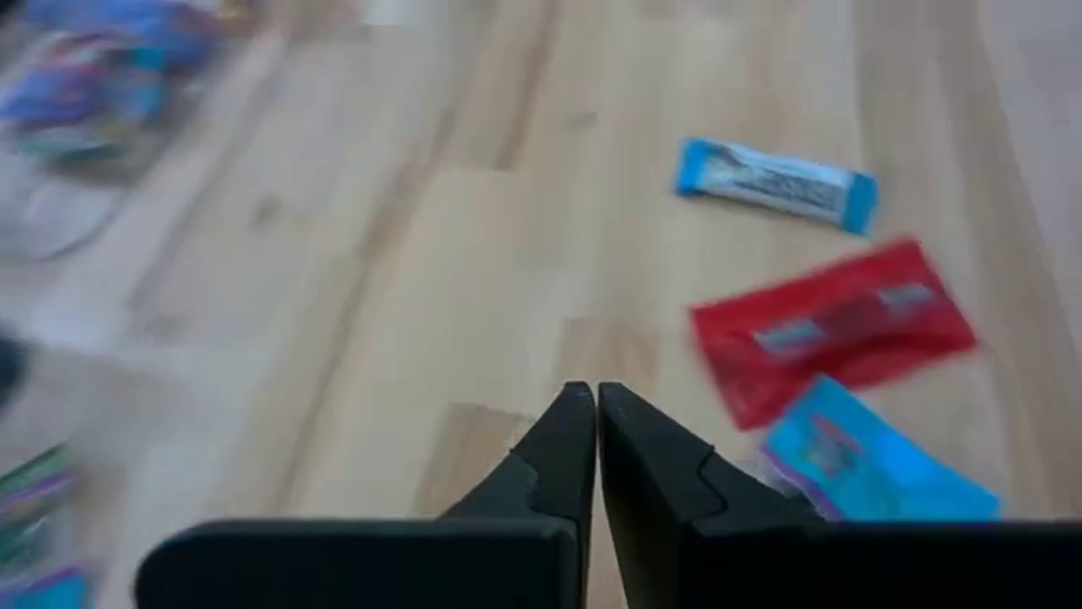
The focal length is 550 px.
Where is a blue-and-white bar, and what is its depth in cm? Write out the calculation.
Position in the image: (776, 181)
Endpoints: (678, 163), (874, 207)
Size in the image = sqrt((874 - 678)^2 + (207 - 163)^2) = 201 px
True size: about 9.6 cm
Distance from the camera = focal length * true size / size in the image = 550 * 9.6 / 201 = 26.3 cm
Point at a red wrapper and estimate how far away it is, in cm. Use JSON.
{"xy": [837, 330], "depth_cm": 22.7}
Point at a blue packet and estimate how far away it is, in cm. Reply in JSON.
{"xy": [871, 474], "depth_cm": 20.0}
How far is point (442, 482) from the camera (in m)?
0.22
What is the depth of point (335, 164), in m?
0.30
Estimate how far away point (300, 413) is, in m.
0.24
